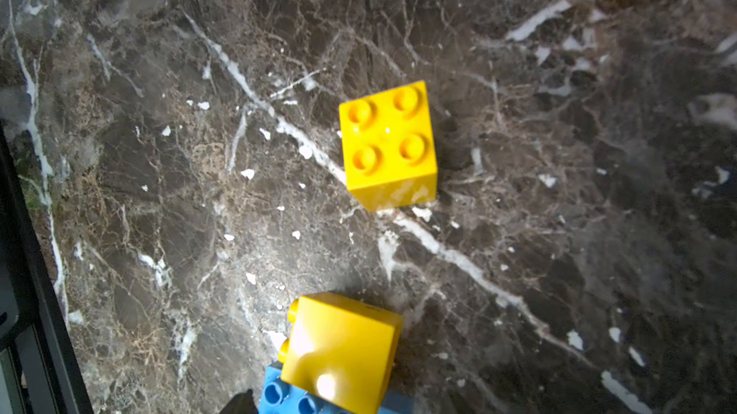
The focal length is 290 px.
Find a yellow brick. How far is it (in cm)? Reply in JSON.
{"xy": [340, 347], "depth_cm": 11.0}
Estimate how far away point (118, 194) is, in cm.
19.4
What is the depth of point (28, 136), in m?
0.230
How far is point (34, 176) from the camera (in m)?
0.223
